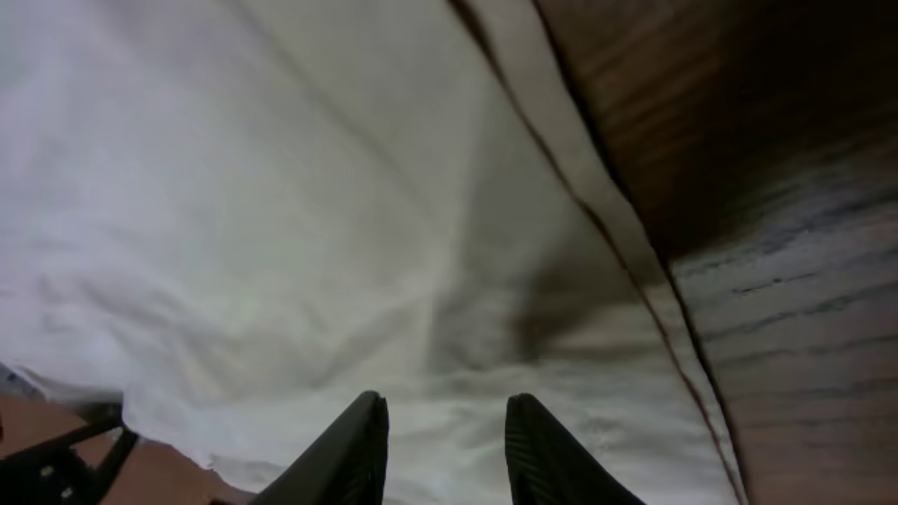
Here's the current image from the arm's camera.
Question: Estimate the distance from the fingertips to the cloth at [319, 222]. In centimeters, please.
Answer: approx. 6.3 centimeters

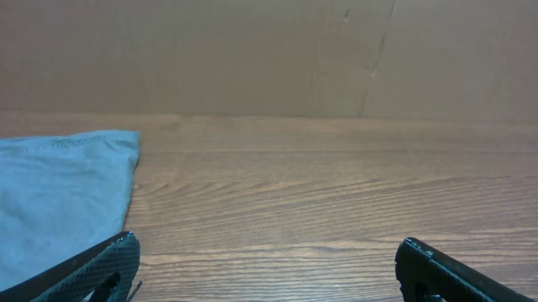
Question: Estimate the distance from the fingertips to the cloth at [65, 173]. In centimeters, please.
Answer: approx. 36.2 centimeters

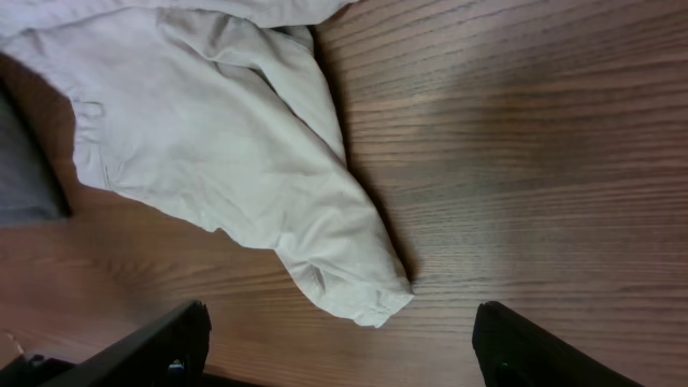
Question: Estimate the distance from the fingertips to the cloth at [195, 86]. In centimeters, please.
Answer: approx. 28.8 centimeters

